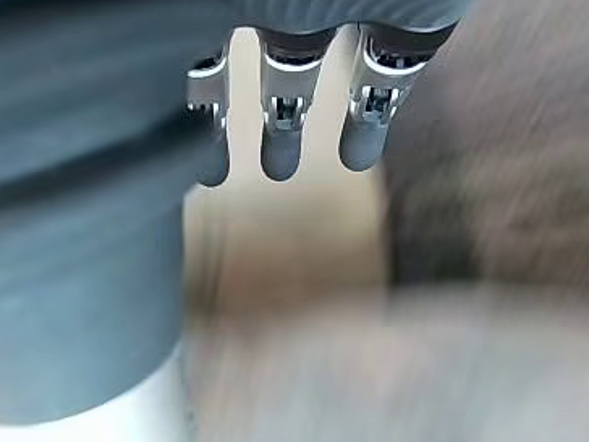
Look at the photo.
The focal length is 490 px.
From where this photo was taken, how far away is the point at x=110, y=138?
Close to 0.057 meters.
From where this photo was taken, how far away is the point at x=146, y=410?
Close to 0.072 meters.
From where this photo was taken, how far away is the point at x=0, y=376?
Close to 0.063 meters.
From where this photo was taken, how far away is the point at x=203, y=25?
Close to 0.063 meters.
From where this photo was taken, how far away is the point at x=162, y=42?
Close to 0.058 meters.
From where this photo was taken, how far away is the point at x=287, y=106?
Close to 0.161 meters.
